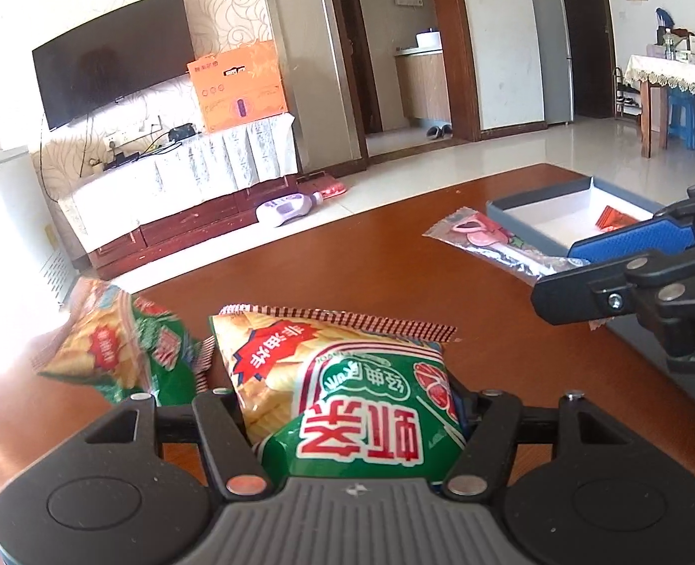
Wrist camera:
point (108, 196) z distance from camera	1.5 metres
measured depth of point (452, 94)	2.5 metres
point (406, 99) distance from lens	3.2 metres
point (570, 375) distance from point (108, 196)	1.9 metres
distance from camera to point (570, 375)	0.2 metres
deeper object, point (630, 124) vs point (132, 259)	point (630, 124)
